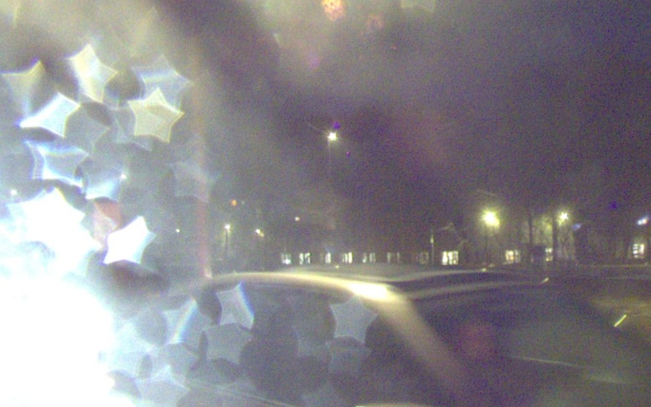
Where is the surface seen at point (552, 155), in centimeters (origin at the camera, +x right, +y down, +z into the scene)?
(1635, -334, 5013)

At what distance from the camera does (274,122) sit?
76.3 meters

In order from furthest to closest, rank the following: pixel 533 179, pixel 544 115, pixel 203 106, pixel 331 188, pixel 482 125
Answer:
pixel 331 188, pixel 482 125, pixel 544 115, pixel 533 179, pixel 203 106

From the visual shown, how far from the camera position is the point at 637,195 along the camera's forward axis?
50.4 metres

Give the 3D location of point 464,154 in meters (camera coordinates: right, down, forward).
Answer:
(12.86, -4.36, 64.58)

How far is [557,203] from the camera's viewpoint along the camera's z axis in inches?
2031

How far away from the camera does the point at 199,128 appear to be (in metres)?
8.33

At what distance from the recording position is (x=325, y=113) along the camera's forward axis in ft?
214

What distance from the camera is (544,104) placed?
59.7 m

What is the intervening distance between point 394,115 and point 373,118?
1.88 metres

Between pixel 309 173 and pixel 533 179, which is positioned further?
pixel 309 173

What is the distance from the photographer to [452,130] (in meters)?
67.2

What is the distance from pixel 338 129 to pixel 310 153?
505 cm

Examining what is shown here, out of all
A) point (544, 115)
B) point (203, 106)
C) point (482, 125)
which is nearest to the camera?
point (203, 106)

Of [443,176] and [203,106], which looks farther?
[443,176]

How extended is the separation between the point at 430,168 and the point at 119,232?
39.0m

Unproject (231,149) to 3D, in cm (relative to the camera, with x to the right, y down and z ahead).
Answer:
(-994, -547, 7723)

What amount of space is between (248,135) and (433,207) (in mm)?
21914

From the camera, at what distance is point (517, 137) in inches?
2413

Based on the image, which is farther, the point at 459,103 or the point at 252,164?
the point at 252,164

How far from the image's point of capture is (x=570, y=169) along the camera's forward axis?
5247 centimetres

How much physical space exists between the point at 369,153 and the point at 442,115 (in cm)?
773

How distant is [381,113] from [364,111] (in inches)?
61.4
